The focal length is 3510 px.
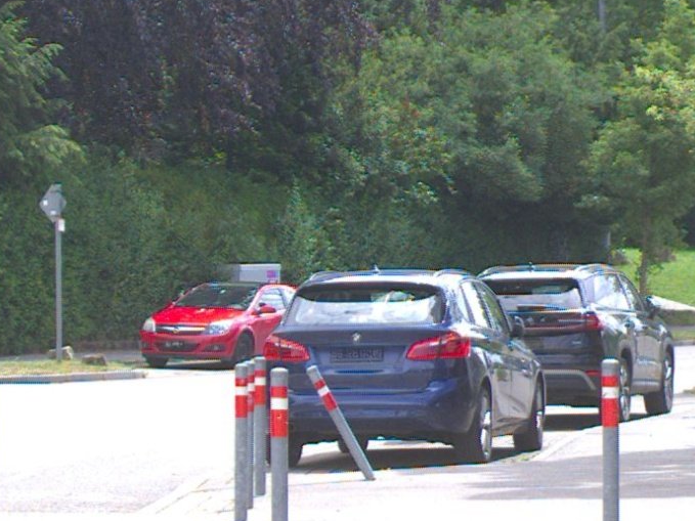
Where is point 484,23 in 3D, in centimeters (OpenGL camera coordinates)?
(306, 525, -7794)

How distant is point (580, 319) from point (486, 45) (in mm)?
43722

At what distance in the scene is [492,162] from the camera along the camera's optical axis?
75.3 metres

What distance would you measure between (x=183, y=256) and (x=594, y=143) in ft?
52.3

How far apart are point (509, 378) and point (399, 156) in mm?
44007

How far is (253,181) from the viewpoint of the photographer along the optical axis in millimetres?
67085

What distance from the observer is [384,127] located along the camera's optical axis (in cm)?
7194

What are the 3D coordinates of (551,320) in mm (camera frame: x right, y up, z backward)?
(1719, -505, -29556)

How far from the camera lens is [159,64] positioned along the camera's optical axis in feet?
199

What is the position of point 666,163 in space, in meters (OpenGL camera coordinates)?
(6.83, 2.07, -74.88)

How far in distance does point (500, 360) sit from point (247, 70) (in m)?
35.5

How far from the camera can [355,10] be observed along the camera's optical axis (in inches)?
2689

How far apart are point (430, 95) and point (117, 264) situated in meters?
16.5

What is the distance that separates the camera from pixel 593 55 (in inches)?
3042

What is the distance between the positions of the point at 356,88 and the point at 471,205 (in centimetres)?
617

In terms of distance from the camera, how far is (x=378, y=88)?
7181 cm

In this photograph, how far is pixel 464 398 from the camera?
27235mm

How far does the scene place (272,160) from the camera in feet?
231
